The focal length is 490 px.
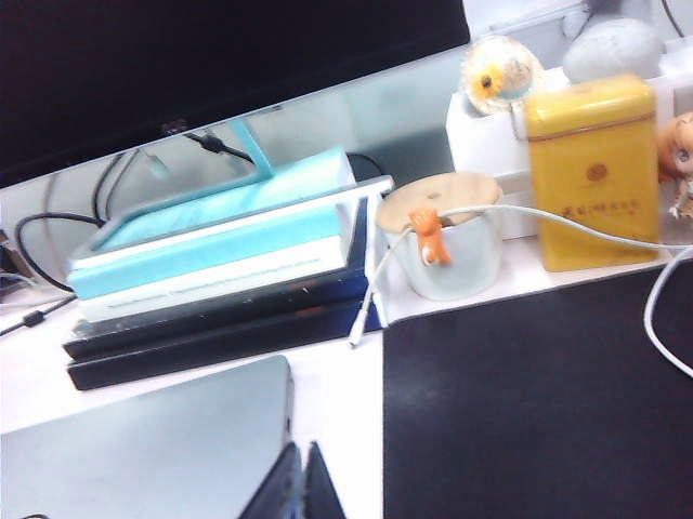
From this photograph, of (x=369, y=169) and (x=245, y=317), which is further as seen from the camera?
(x=369, y=169)

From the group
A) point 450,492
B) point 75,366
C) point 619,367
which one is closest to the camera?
point 450,492

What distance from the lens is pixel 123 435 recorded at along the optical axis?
0.35 metres

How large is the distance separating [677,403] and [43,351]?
59.3 centimetres

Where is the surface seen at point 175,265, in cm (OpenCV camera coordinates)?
(-15.7, 0.7, 43.8)

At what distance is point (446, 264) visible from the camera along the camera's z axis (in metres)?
0.39

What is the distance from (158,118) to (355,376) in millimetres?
284

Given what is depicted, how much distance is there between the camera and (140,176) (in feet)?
2.05

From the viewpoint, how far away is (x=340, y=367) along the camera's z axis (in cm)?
37.9

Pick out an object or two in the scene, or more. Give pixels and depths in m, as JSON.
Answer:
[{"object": "black mat", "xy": [541, 401], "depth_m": 0.292}, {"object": "yellow tin", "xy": [595, 174], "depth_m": 0.361}]

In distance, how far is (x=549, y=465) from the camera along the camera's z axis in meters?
0.26

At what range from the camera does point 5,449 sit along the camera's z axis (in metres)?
0.38

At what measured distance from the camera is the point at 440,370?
0.34 meters

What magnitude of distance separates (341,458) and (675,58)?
426mm

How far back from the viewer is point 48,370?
509 millimetres

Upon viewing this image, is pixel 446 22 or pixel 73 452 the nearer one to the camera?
pixel 73 452

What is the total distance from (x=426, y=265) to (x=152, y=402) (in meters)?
0.24

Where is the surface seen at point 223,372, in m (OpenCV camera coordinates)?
(-0.101, 0.089, 0.384)
